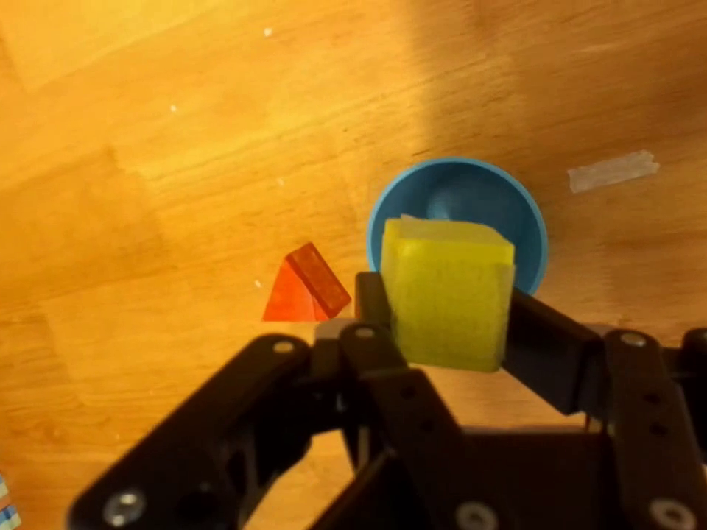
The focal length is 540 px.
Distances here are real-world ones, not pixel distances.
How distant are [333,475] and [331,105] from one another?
9.96 inches

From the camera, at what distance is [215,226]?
369 mm

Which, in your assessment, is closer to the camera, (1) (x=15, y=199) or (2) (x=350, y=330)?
(2) (x=350, y=330)

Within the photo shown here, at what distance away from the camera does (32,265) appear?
1.462ft

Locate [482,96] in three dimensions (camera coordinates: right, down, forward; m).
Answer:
(0.069, -0.090, 0.289)

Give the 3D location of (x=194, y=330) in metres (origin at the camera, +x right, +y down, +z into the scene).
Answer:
(-0.119, 0.049, 0.400)

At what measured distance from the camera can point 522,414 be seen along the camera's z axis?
1.069 feet

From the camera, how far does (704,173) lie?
26.3 cm

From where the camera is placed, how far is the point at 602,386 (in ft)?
0.338

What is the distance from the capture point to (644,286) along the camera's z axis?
285 mm

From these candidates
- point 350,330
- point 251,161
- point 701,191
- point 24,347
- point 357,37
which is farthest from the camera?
point 24,347

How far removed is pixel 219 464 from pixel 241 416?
0.011 meters

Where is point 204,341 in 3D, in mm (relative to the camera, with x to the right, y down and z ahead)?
(-111, 57, 399)

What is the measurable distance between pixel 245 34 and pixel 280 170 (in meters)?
0.084

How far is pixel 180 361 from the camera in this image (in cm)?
41.2

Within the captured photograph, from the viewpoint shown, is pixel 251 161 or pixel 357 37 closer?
pixel 357 37

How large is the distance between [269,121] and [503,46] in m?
0.143

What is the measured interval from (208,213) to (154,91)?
8.8 cm

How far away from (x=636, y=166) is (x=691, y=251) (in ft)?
0.166

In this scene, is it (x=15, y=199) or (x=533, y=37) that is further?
(x=15, y=199)

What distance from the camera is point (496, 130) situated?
0.291 m

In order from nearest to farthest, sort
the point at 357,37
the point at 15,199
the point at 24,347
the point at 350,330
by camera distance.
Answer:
1. the point at 350,330
2. the point at 357,37
3. the point at 15,199
4. the point at 24,347

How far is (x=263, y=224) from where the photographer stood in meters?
0.356
